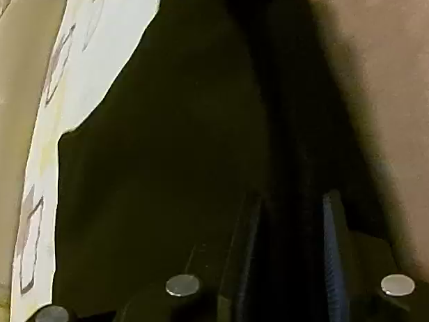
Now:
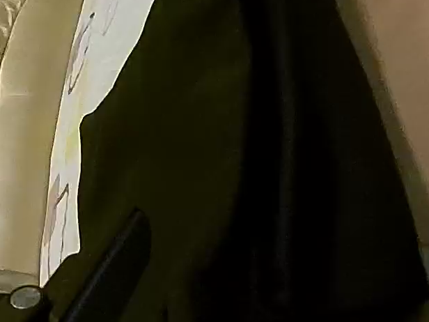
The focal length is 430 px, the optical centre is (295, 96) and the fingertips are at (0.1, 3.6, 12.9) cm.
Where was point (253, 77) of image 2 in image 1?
[260, 118]
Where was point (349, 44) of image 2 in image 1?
[336, 88]
